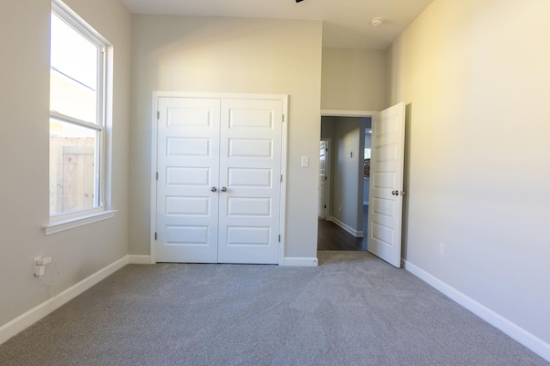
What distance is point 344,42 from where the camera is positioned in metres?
3.61

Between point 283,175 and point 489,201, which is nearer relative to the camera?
point 489,201

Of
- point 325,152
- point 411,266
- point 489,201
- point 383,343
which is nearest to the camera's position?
point 383,343

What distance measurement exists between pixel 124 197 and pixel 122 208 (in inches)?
4.9

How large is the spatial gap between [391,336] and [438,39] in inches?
108

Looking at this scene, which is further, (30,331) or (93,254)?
(93,254)

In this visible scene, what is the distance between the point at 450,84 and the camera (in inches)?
99.0

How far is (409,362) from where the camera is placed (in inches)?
62.7

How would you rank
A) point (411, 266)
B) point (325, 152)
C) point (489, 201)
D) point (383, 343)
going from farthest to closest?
point (325, 152) > point (411, 266) > point (489, 201) > point (383, 343)

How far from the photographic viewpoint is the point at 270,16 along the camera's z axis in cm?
308

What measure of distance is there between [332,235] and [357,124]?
2133 millimetres

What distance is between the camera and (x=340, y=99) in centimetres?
375

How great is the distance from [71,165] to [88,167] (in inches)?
8.6

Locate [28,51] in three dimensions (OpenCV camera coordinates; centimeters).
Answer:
(-164, -88, 176)

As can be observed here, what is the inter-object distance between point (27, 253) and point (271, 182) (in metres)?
2.20

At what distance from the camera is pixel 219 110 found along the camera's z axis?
123 inches

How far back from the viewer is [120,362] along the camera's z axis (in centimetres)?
152

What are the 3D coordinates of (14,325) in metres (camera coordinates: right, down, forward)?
(-1.69, 0.92, 1.73)

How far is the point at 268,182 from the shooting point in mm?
3193

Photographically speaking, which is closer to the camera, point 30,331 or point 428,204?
point 30,331

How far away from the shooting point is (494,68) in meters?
2.05

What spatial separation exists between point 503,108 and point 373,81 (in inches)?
80.0

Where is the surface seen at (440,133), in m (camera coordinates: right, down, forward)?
(1.62, -0.49, 2.65)
